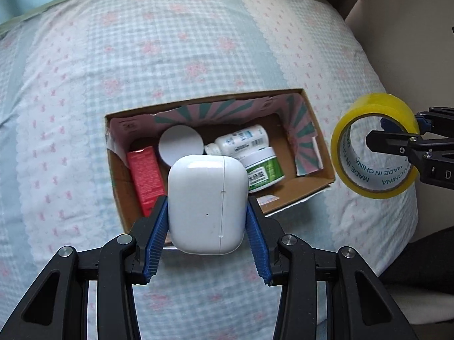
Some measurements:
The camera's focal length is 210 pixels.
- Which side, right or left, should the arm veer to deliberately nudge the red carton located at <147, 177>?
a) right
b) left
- b
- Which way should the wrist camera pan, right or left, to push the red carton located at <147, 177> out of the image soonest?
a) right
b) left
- a
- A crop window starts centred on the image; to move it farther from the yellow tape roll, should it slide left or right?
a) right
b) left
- b
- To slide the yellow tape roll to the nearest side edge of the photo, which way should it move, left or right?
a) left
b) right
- b
